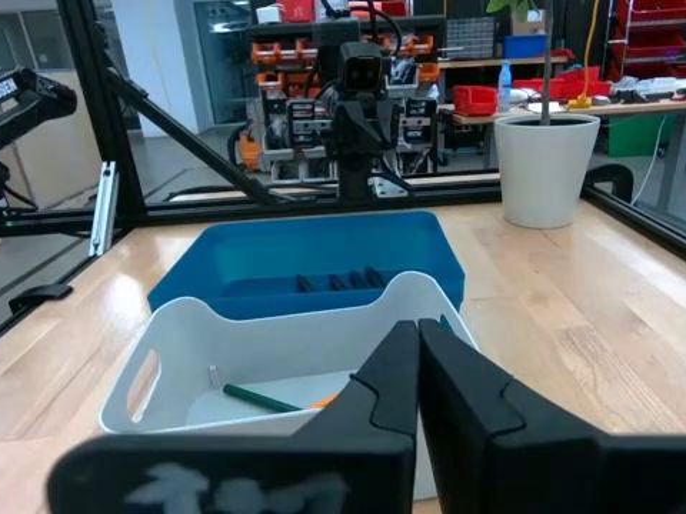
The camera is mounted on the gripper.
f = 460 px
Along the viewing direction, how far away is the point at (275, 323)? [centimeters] Roughly 35 centimeters.
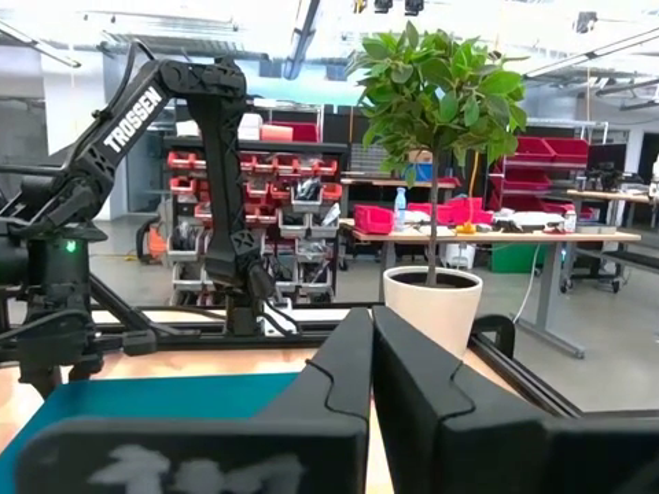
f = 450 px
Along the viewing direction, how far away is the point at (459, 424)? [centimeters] Roughly 6 centimeters.
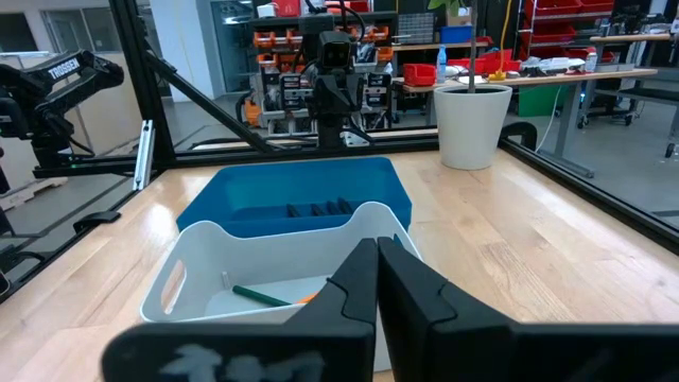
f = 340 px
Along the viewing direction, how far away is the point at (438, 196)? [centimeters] Roughly 53 centimeters.
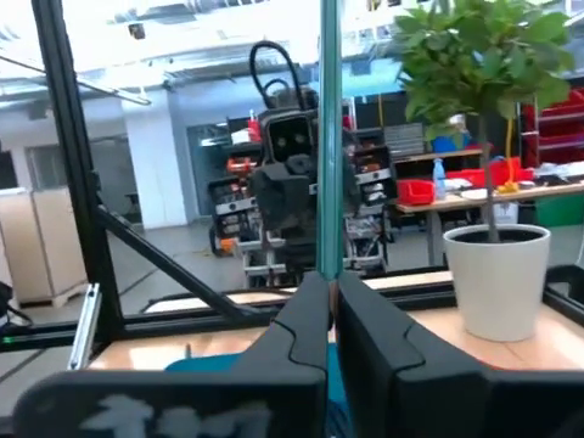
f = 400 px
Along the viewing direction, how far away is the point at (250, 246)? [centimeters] Roughly 242 centimeters.
